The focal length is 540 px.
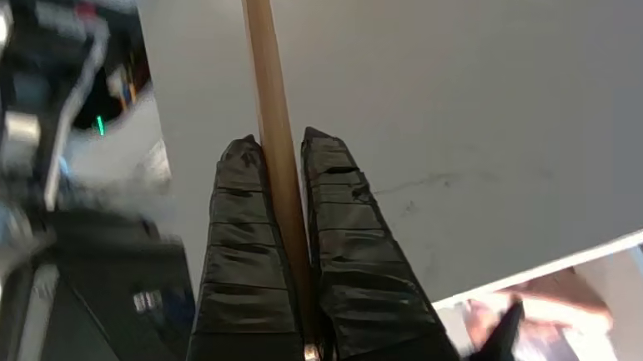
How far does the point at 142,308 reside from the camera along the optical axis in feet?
1.495

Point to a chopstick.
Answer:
[265, 58]

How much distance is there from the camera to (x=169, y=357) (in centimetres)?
39.9

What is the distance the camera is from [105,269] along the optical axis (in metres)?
0.478

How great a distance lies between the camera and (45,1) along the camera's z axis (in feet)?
2.126

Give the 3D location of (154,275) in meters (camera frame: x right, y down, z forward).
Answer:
(-0.162, 0.091, 0.503)

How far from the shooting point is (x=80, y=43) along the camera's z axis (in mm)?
786

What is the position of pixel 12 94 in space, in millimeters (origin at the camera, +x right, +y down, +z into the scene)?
(-487, -136, 786)

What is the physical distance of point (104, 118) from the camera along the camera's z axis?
943mm

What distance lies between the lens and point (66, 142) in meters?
0.943

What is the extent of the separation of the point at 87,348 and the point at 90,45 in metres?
0.543

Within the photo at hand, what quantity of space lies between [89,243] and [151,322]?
0.403ft

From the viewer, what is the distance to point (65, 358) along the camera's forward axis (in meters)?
0.440
